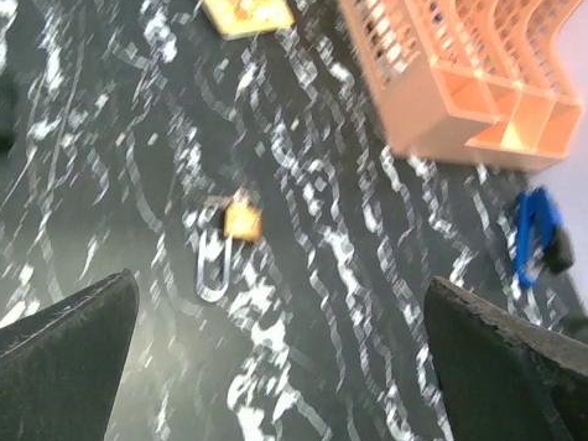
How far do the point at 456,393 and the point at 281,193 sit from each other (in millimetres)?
334

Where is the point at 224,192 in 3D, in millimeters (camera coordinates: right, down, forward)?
(-59, -23, 409)

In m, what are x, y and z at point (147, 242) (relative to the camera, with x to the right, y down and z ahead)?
(-0.107, 0.016, 0.353)

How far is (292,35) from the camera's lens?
0.548 m

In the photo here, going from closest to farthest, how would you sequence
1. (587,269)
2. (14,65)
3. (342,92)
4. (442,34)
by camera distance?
(14,65), (342,92), (442,34), (587,269)

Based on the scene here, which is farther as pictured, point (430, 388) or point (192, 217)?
point (430, 388)

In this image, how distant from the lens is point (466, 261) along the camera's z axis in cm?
55.3

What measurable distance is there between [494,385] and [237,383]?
0.275m

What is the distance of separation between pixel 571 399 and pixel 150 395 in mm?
288

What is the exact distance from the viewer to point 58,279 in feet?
1.015

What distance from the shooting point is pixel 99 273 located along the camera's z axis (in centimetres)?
32.5

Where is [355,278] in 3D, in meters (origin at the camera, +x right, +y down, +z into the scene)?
(0.057, 0.053, 0.451)

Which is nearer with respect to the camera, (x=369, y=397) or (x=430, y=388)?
(x=369, y=397)

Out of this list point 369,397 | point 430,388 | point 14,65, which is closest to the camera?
point 14,65

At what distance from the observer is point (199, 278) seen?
364mm

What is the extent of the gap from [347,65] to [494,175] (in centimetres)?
25.8

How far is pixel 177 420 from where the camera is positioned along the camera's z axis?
31.4 centimetres

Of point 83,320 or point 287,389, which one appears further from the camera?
point 287,389

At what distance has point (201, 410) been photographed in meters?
0.325

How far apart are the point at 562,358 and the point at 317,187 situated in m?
0.393

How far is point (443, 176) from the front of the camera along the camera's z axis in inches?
23.53

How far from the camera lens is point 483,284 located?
0.553m

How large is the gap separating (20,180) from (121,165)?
72 millimetres
